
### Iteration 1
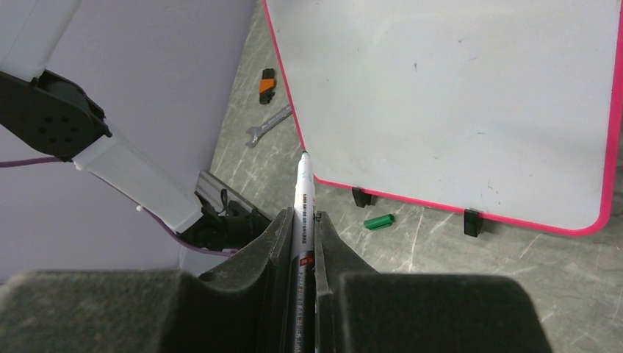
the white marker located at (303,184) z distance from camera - 6.0 in.
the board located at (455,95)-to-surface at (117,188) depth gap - 5.1 in.
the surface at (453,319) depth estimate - 1.2 in.
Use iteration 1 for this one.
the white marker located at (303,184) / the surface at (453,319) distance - 4.9 in.

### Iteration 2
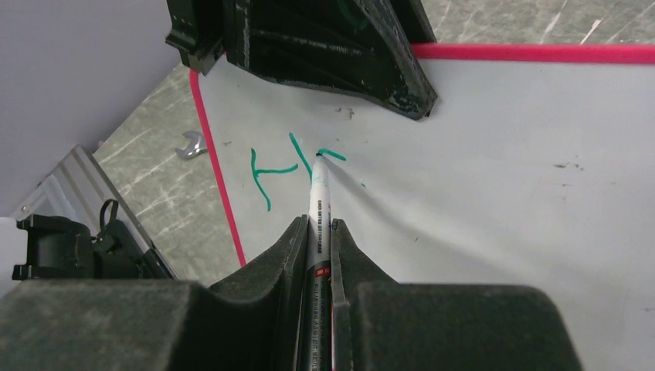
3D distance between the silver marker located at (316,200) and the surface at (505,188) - 3.5 in.
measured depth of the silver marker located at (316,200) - 5.9 in.
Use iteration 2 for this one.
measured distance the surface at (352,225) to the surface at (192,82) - 5.0 in.

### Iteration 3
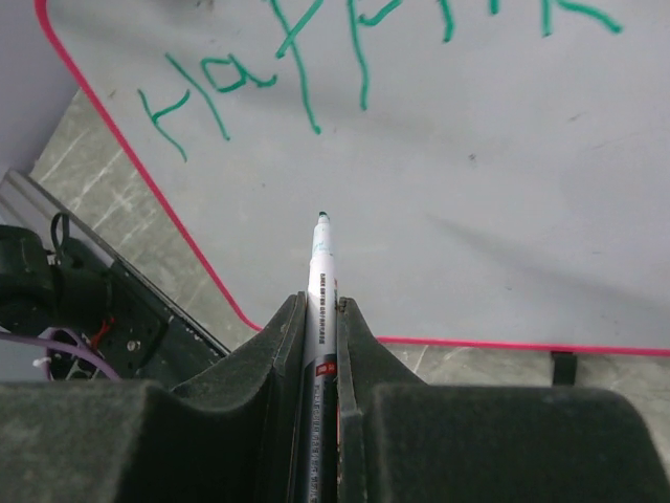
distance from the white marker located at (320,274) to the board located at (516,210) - 5.3 in.
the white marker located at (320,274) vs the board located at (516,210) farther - The board.
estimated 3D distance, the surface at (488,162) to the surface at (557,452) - 8.3 in.
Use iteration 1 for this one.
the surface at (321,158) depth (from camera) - 18.2 in.

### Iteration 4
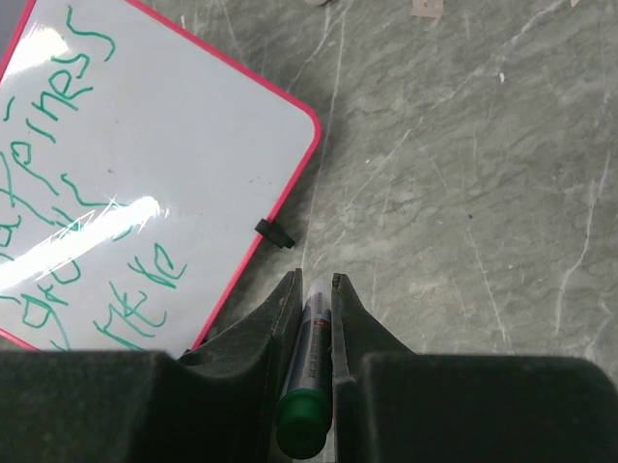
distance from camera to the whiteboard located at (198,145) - 15.1 in.
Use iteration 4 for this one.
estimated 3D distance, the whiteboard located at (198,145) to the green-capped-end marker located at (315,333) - 12.2 in.

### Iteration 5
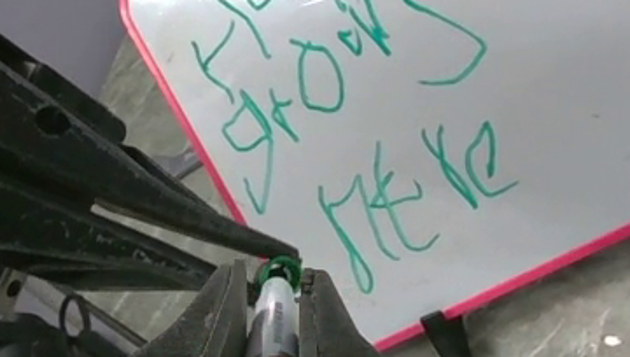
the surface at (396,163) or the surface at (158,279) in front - The surface at (158,279).
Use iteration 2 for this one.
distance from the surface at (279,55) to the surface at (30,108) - 22.3 in.
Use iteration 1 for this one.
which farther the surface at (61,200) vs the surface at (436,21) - The surface at (61,200).
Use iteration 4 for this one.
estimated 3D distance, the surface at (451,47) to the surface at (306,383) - 13.8 in.
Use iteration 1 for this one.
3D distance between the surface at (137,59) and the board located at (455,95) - 26.1 in.
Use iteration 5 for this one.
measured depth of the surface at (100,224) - 8.1 in.
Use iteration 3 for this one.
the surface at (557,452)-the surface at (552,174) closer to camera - The surface at (557,452).
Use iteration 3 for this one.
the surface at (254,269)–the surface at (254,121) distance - 4.7 in.
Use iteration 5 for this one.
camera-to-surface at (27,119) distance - 7.8 in.
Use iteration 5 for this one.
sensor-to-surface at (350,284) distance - 17.6 in.
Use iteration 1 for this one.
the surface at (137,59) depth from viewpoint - 26.6 in.
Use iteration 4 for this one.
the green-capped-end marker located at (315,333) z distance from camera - 4.3 in.
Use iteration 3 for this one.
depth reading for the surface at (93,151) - 22.6 in.
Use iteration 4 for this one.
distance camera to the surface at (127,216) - 15.8 in.
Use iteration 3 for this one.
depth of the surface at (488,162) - 8.8 in.
